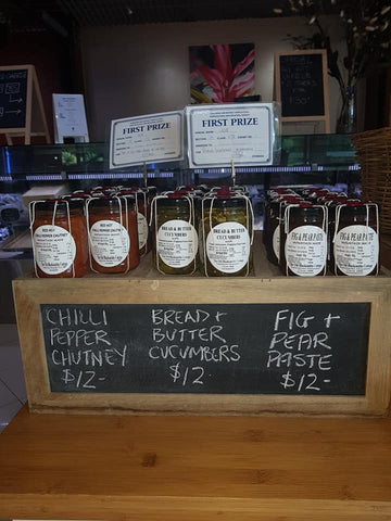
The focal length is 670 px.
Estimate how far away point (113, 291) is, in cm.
94.8
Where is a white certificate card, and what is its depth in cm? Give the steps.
Location: (230, 135)
Endpoints: (188, 138), (273, 131)
Span in pixels = √((273 − 188)² + (138 − 131)²) = 85 px
Real span ≈ 13.7 cm
Distance = focal length × real span ÷ span in pixels = 670 × 13.7 ÷ 85 = 108.0 cm
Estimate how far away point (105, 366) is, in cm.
98.2
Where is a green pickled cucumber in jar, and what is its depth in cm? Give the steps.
Location: (175, 234)
Endpoints: (173, 192), (177, 274)
Span in pixels = √((177 − 173)² + (274 − 192)²) = 82 px
Real span ≈ 11.5 cm
Distance = focal length × real span ÷ span in pixels = 670 × 11.5 ÷ 82 = 94.0 cm
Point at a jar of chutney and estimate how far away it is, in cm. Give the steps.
Location: (59, 238)
Endpoints: (55, 200), (63, 277)
Span in pixels = √((63 − 55)² + (277 − 200)²) = 77 px
Real span ≈ 10.9 cm
Distance = focal length × real span ÷ span in pixels = 670 × 10.9 ÷ 77 = 94.8 cm
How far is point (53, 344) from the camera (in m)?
0.980
